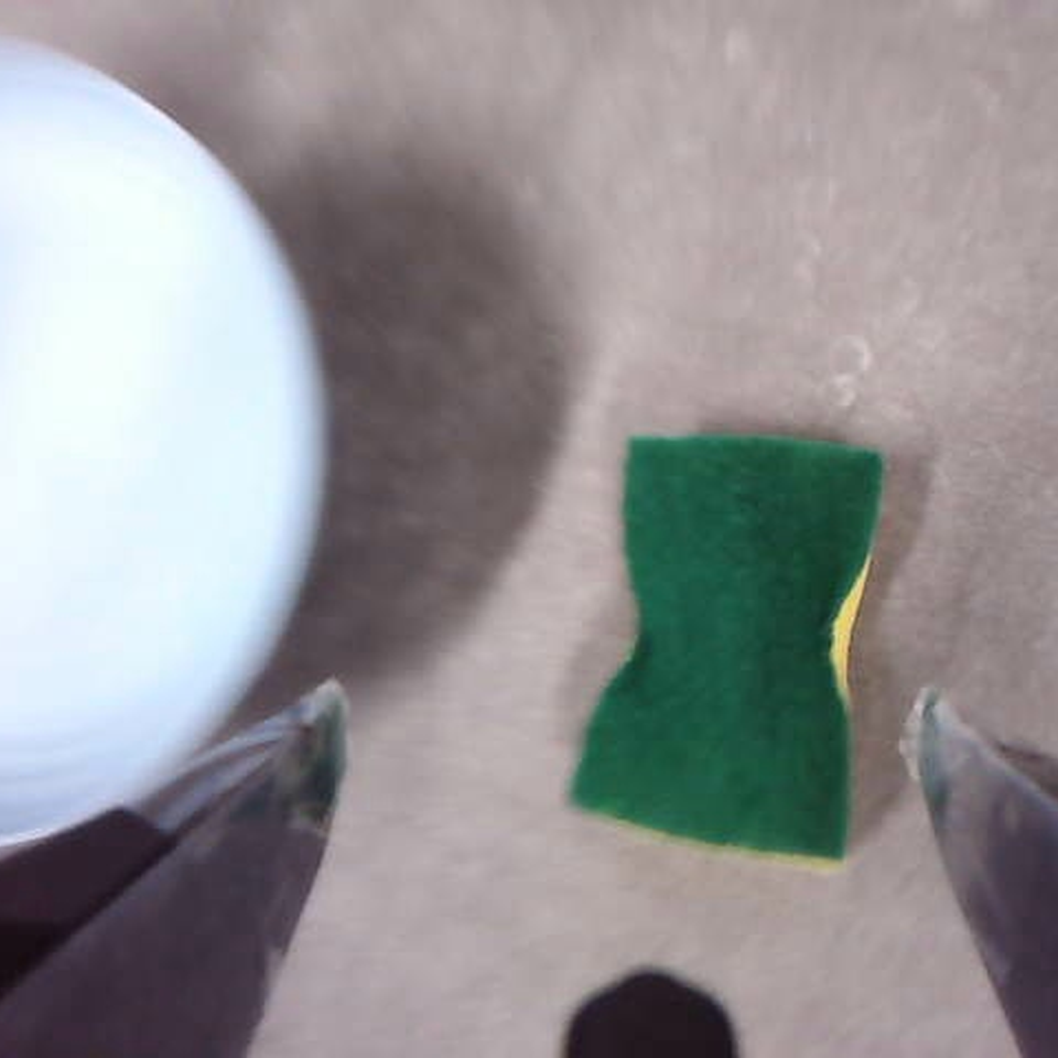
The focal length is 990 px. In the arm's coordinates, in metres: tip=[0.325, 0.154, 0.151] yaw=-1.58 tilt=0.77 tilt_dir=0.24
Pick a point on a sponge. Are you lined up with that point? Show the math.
Sponge: pixel (717, 732)
Spot straight below the gripper: (735, 799)
Offset right in the picture ≈ -0.004 m
Offset up in the picture ≈ 0.016 m
Picture right, in the arm's axes = (cos(yaw), sin(yaw)) = (cos(-1.58), sin(-1.58)) = (-0.009, -1.000)
Picture up, in the arm's axes = (-sin(yaw), cos(yaw)) = (1.000, -0.009)
Move = offset right · picture right + offset up · picture up = -0.004 · (-0.009, -1.000) + 0.016 · (1.000, -0.009) = (0.016, 0.004) m
Goal = tip + move = (0.325, 0.154) + (0.016, 0.004) = (0.341, 0.158) m
Length of the move = √(0.016² + 0.004²) = 0.016 m
Lined up (within 0.02 m)? 0.016 < 0.02, so yes
